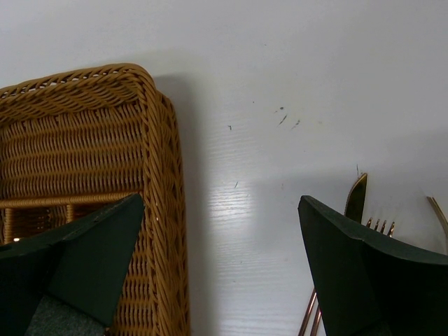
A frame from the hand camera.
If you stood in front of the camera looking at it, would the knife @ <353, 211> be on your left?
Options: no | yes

yes

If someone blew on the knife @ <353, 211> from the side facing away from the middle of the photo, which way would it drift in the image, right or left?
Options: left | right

left

